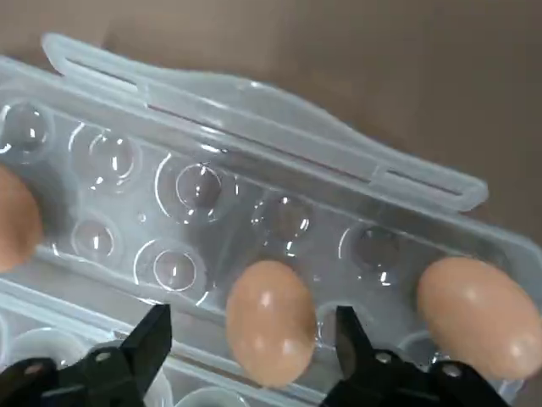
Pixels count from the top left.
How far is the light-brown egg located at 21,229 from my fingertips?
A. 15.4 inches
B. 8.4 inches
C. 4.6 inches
C.
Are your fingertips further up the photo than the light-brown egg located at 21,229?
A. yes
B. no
B.
